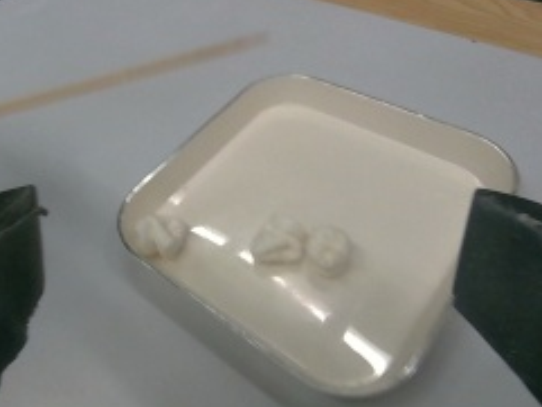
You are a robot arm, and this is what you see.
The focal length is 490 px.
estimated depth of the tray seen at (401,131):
27.4 cm
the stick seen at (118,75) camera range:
34.3 cm
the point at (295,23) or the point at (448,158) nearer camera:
The point at (448,158)
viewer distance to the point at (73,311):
22.5 cm
